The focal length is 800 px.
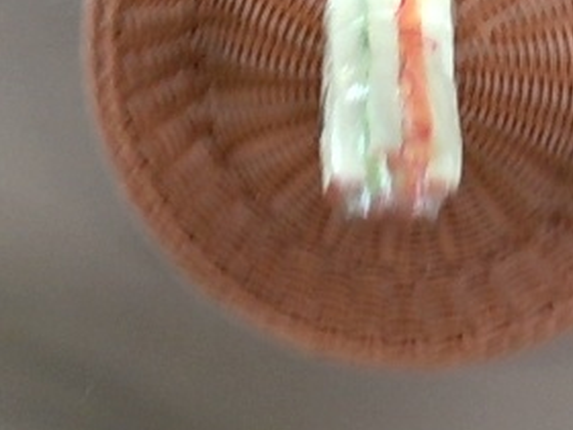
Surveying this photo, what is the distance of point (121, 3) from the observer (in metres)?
0.370

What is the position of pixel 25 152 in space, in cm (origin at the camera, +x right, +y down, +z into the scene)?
(-14.3, -3.5, 46.4)

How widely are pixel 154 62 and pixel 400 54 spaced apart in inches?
5.45

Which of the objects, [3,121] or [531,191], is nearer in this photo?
[531,191]

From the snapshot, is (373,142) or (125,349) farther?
(125,349)

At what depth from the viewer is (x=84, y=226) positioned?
0.473 meters

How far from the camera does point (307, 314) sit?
40.9cm

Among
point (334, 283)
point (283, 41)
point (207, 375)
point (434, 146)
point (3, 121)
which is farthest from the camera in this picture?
point (207, 375)

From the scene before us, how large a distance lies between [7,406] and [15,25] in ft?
0.785

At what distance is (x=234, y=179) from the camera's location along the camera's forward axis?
0.431m

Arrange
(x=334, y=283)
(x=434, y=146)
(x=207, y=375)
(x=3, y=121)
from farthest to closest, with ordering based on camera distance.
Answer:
1. (x=207, y=375)
2. (x=3, y=121)
3. (x=334, y=283)
4. (x=434, y=146)

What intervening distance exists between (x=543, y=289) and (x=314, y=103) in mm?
149

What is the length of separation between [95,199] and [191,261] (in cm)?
9.4

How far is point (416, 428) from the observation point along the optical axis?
18.73 inches

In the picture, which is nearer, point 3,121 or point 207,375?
point 3,121

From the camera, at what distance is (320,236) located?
16.99 inches

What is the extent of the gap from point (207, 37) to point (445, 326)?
190 mm

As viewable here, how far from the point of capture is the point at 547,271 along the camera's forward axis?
0.391 m

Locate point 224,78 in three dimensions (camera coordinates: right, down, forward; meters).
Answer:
(-0.031, -0.069, 0.415)

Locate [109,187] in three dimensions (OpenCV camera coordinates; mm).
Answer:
(-97, -15, 461)

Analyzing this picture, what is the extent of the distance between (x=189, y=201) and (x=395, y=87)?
0.145 metres

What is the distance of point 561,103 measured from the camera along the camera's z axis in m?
0.382

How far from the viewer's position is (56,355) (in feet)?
1.663
